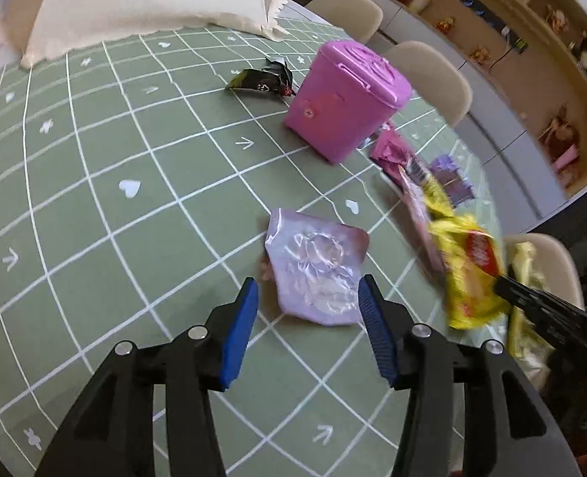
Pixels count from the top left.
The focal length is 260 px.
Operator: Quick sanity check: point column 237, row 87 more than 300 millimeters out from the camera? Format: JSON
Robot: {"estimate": false}
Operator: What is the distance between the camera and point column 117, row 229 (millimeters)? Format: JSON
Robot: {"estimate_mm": 127}
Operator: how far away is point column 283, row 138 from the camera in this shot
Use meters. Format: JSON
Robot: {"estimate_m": 0.219}
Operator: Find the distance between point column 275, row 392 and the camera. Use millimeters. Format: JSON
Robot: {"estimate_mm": 128}
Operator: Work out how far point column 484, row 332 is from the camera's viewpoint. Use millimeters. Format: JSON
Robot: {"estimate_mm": 233}
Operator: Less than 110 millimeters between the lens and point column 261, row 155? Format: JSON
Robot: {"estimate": false}
